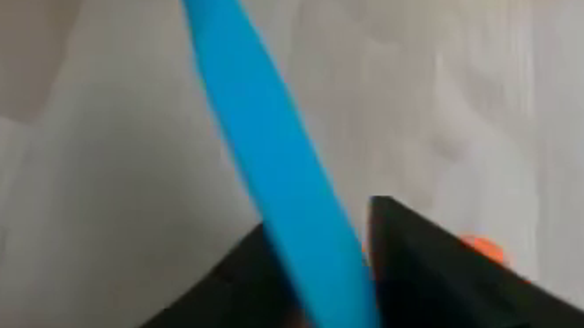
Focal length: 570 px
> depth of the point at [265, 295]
68 millimeters
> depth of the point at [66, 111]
100 millimeters
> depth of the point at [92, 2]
107 millimeters
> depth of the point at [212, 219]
112 millimeters
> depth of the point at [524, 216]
171 millimeters
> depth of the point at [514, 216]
168 millimeters
